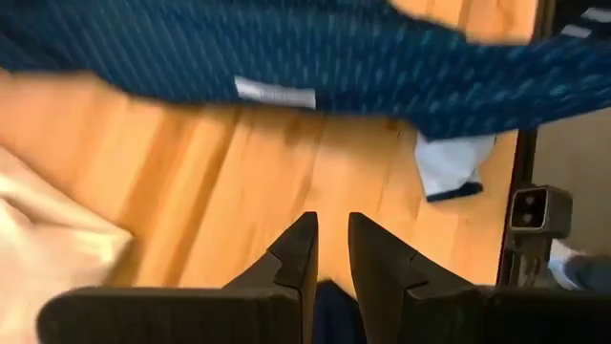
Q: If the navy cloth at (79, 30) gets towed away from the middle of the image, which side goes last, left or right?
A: right
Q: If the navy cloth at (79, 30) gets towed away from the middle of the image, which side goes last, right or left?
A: right
